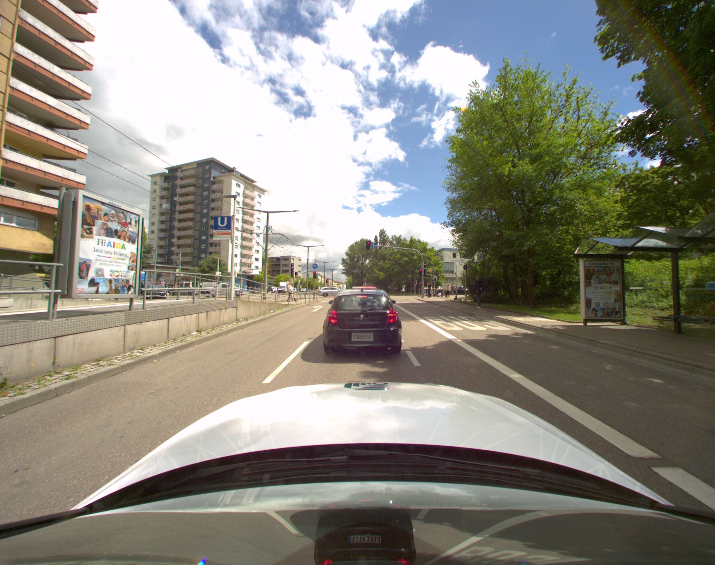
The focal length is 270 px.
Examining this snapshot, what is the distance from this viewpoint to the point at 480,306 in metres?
16.0

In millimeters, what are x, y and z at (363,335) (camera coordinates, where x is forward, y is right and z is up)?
(5513, 12, -1118)

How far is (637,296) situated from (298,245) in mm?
48586

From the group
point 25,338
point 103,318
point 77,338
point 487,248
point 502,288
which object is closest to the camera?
point 25,338

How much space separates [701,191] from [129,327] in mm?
15991

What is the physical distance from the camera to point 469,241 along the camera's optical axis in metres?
14.0

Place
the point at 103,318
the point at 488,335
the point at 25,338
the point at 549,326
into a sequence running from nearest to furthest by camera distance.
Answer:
the point at 25,338 → the point at 103,318 → the point at 488,335 → the point at 549,326

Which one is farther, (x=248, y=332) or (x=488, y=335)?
(x=248, y=332)

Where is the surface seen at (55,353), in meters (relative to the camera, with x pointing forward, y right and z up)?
(4.24, -4.86, -1.14)

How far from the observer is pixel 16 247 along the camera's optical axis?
67.4 ft

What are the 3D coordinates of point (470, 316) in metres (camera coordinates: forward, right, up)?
(12.54, 5.06, -1.64)

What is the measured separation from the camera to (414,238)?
198 feet

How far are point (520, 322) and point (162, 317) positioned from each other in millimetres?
10906

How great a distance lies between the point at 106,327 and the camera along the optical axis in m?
5.04

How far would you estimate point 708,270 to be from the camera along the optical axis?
36.0ft

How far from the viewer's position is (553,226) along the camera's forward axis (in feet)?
42.4

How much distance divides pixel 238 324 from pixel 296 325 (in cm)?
203

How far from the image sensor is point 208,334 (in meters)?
7.61

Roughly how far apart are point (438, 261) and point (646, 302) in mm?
47527

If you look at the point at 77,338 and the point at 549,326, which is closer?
the point at 77,338

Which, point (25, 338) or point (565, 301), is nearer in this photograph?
point (25, 338)

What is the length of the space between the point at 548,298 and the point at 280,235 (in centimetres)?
2513

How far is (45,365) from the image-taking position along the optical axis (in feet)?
13.3
